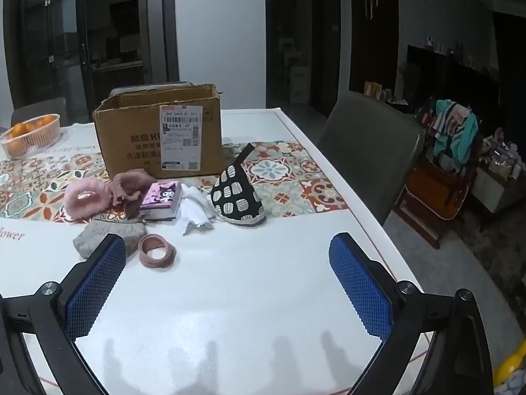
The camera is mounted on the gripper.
Assess: is the pink tissue pack narrow enough for a finger spread of 30 millimetres? Return JSON.
Answer: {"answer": false}
Which side of the image should the pink tissue pack move toward to become horizontally centred? Return JSON.
Answer: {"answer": "right"}
Looking from the pink tissue pack in the image, is the cardboard box @ (133, 135) up or down? Return JSON.
Answer: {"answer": "up"}
